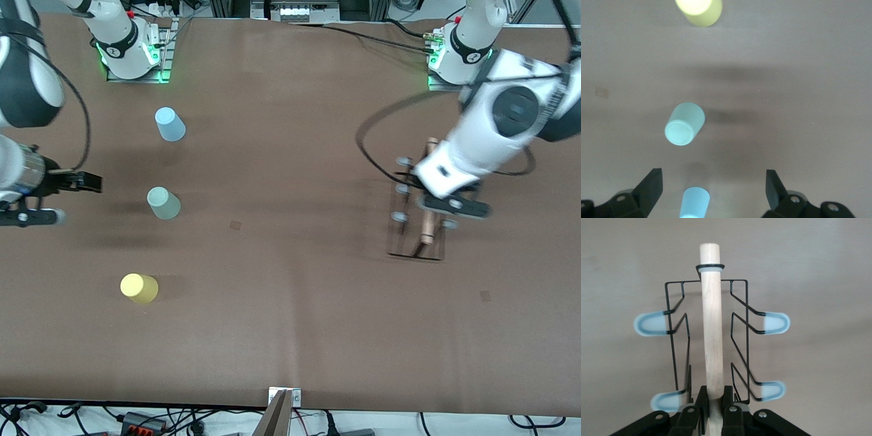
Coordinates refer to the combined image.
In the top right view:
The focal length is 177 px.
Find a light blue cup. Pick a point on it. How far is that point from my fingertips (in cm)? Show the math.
Where the fingertips would meet: pixel (716, 173), depth ≈ 16.4 cm
Light blue cup: pixel (695, 204), depth ≈ 44.2 cm
Forward = object depth - fingertip depth = 44.2 - 16.4 = 27.8 cm
Right of the fingertips ≈ -7.1 cm
Down from the fingertips ≈ 18.2 cm
Distance = √(forward² + right² + down²) = √(27.8² + (-7.1)² + 18.2²) = 34.0 cm
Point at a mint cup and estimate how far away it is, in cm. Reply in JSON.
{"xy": [684, 124], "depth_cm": 32.6}
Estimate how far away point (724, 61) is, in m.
0.368
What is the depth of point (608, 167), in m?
0.469
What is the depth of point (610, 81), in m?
0.388
